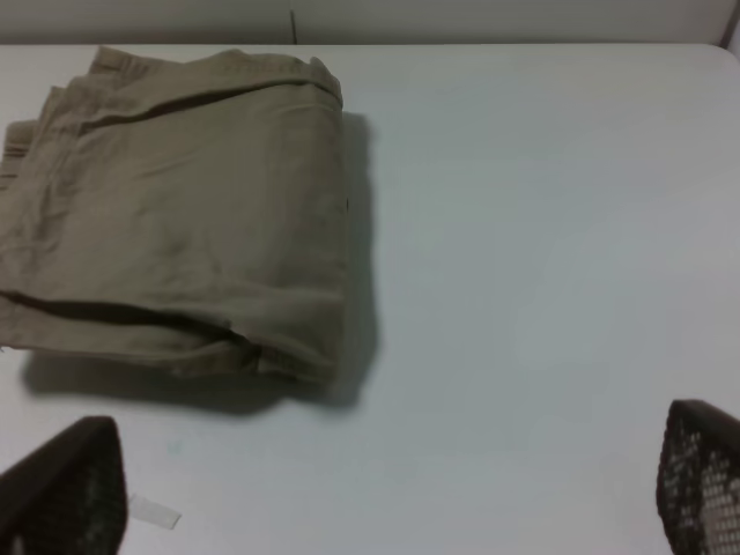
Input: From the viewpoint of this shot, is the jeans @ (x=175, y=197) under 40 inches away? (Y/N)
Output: Y
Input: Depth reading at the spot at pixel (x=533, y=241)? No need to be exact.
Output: 20 inches
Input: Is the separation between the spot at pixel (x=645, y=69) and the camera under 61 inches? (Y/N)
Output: Y
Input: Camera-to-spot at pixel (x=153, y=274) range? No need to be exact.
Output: 16 inches
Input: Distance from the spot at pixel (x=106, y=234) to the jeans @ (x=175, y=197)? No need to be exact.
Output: 2 inches
